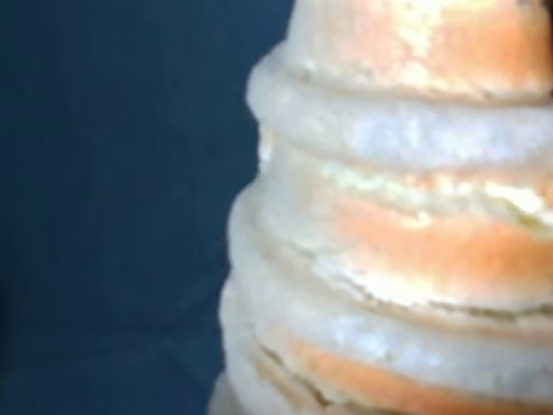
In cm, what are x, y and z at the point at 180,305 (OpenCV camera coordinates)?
(-3.5, 3.6, 32.6)

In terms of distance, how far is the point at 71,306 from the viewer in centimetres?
34.6

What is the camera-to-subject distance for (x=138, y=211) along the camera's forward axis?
0.34 metres

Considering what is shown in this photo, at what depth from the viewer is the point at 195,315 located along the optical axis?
1.056ft

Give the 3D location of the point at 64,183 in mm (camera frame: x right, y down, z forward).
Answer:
(-87, -10, 363)

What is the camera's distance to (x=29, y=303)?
1.167 feet

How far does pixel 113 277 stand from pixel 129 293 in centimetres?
1.0

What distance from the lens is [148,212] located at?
0.34 meters

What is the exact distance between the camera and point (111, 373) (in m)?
0.33

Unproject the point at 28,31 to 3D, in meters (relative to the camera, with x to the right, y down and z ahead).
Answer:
(-0.107, -0.076, 0.380)

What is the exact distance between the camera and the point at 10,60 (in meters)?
0.38

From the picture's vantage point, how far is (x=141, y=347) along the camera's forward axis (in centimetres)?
32.6

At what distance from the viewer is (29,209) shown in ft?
1.21
